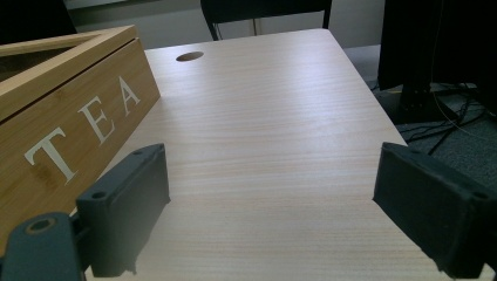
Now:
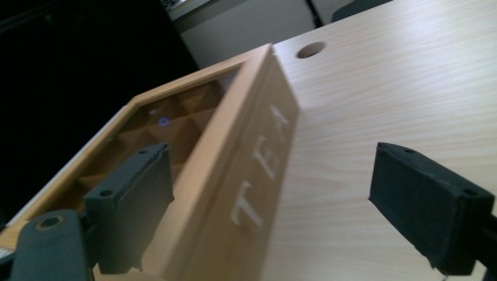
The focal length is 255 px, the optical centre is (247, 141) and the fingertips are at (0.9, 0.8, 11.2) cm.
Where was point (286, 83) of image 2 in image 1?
[148, 67]
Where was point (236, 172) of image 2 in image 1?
[46, 114]
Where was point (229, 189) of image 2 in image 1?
[29, 123]
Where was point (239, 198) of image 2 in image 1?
[45, 141]
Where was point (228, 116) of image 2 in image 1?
[55, 63]
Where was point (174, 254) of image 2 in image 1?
out of view
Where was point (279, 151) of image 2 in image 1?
[119, 122]
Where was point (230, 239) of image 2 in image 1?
[14, 174]
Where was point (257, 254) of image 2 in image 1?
[56, 205]
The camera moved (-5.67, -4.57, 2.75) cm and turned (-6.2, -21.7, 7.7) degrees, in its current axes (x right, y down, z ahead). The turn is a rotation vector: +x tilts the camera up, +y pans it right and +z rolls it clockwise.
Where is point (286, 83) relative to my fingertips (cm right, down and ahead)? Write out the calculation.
In image 1: (148, 67)
Lens distortion: small
Without the rotation = (148, 67) rotated by (6.2, 21.7, -7.7) degrees = (237, 50)
Parallax in x = 237 - 286 = -49 px
Pixels from centre = 237 - 247 = -10 px
Depth = (focal length * move right - pixels from centre * move ahead) / parallax = (255 * (-5.67) - (-10) * 2.75) / (-49) = (-1445.85 - (-27.5)) / (-49) = -1418.35 / (-49) = 28.9 cm
Right of the camera = (x - centre x) * depth / focal length = (286 - 247) * 28.9 / 255 = 4.4 cm
Down from the camera = (y - centre y) * depth / focal length = (83 - 141) * 28.9 / 255 = -6.6 cm
From the fingertips = (right, down, depth) - fingertips = (4.4, -6.6, 28.9) - (0.9, 0.8, 11.2) = (3.5, -7.4, 17.7) cm
Between the fingers? no
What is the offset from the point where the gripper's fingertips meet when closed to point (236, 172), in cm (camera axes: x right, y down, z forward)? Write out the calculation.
In image 1: (46, 114)
Lens distortion: small
Without the rotation = (46, 114) rotated by (6.2, 21.7, -7.7) degrees = (167, 110)
Parallax in x = 167 - 236 = -69 px
Pixels from centre = 167 - 247 = -80 px
Depth = (focal length * move right - pixels from centre * move ahead) / parallax = (255 * (-5.67) - (-80) * 2.75) / (-69) = (-1445.85 - (-220)) / (-69) = -1225.85 / (-69) = 17.8 cm
Right of the camera = (x - centre x) * depth / focal length = (236 - 247) * 17.8 / 255 = -0.8 cm
Down from the camera = (y - centre y) * depth / focal length = (172 - 141) * 17.8 / 255 = 2.2 cm
From the fingertips = (right, down, depth) - fingertips = (-0.8, 2.2, 17.8) - (0.9, 0.8, 11.2) = (-1.7, 1.4, 6.6) cm
Between the fingers? no
